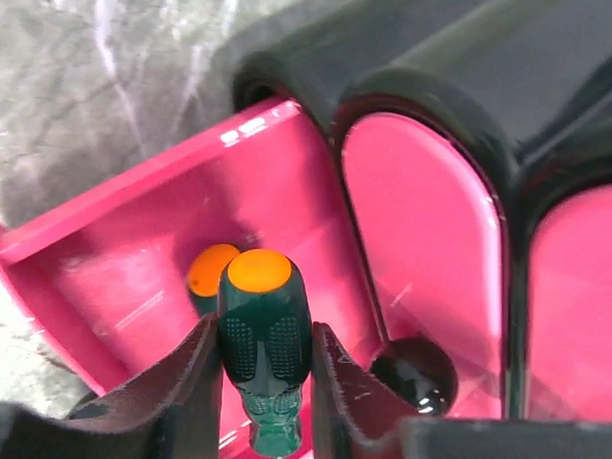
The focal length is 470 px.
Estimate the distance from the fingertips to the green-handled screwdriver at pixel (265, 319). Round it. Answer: 3 cm
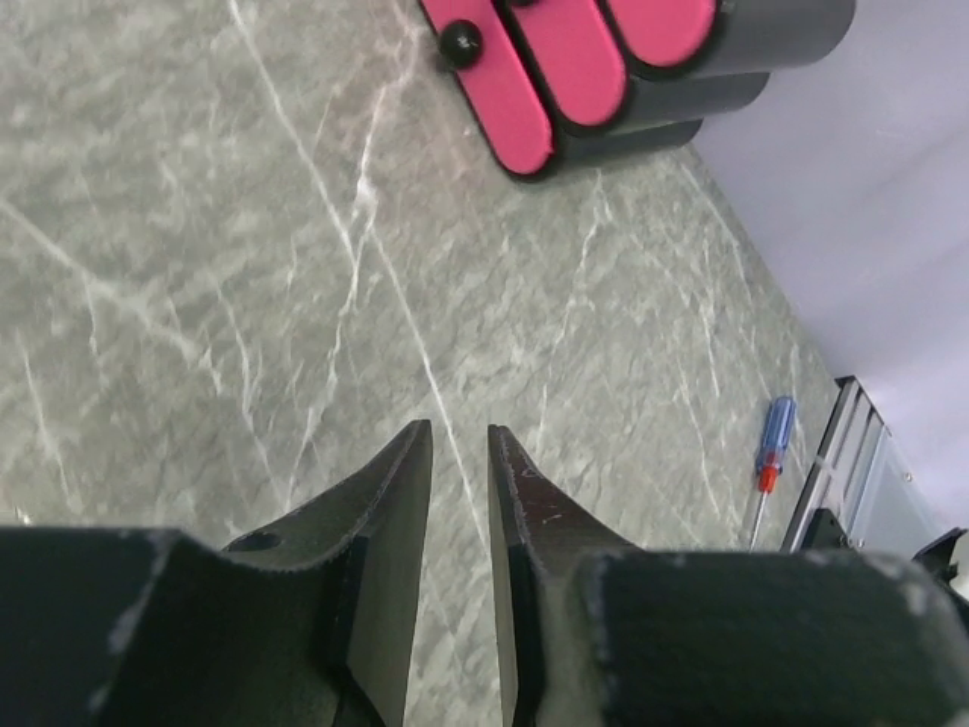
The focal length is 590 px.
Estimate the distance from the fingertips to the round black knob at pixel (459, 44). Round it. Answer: 32 cm
